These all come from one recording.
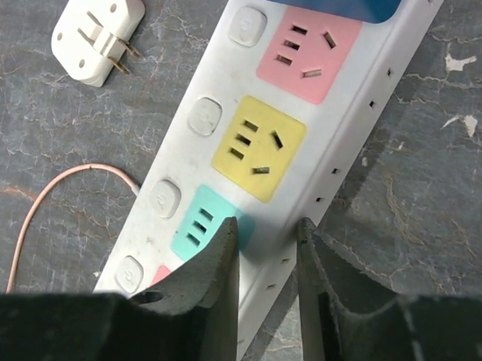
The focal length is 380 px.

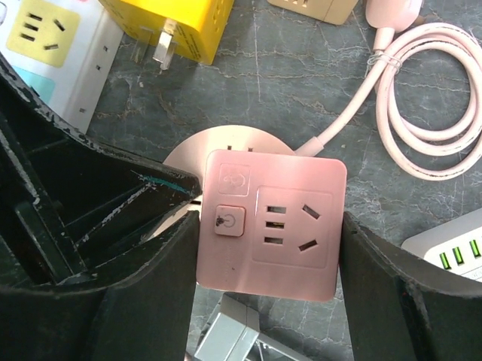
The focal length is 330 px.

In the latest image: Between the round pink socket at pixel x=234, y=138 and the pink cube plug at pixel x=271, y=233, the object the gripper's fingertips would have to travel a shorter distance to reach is the pink cube plug.
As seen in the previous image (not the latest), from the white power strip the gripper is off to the right.
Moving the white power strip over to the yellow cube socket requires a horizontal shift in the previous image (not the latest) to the right.
